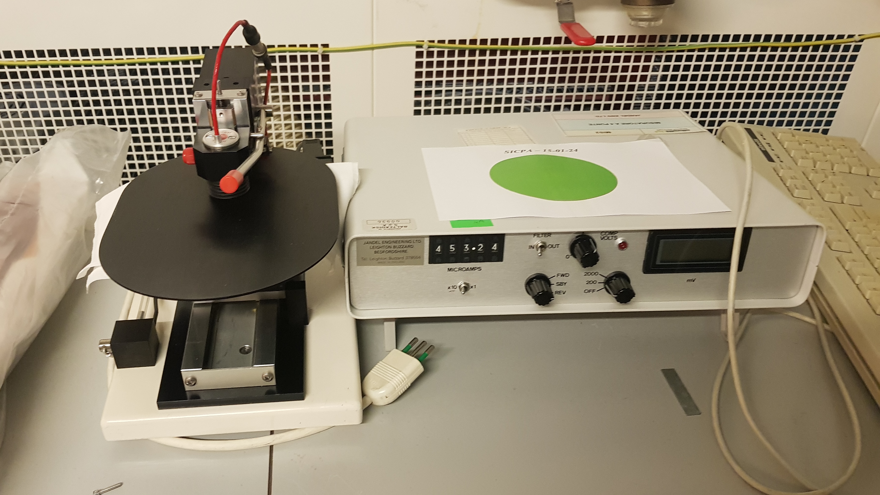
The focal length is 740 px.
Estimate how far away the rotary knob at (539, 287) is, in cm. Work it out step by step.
Edges: (540, 273), (540, 306)
Physical size ≈ 3.0 cm
Apparent size = 306 − 273 = 33 px
Depth = focal length × physical size / apparent size = 740 × 3.0 / 33 = 67.3 cm
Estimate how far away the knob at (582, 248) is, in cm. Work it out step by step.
Edges: (573, 238), (597, 263)
Physical size ≈ 3.1 cm
Apparent size = √((597 − 573)² + (263 − 238)²) = 35 px
Depth = focal length × physical size / apparent size = 740 × 3.1 / 35 = 65.5 cm
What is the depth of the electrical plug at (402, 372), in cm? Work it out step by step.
Edges: (362, 408), (428, 343)
Physical size ≈ 8.1 cm
Apparent size = √((428 − 362)² + (408 − 343)²) = 93 px
Depth = focal length × physical size / apparent size = 740 × 8.1 / 93 = 64.5 cm
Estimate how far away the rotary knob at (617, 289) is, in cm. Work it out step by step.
Edges: (610, 274), (630, 300)
Physical size ≈ 3.1 cm
Apparent size = √((630 − 610)² + (300 − 274)²) = 33 px
Depth = focal length × physical size / apparent size = 740 × 3.1 / 33 = 69.5 cm
